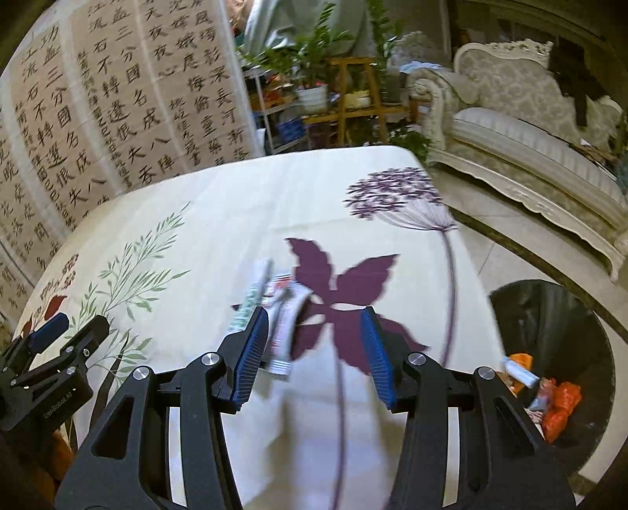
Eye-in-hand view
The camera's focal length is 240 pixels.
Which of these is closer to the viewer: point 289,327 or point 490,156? point 289,327
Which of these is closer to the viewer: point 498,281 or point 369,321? point 369,321
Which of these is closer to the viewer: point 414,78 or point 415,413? point 415,413
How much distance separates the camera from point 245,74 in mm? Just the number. 930
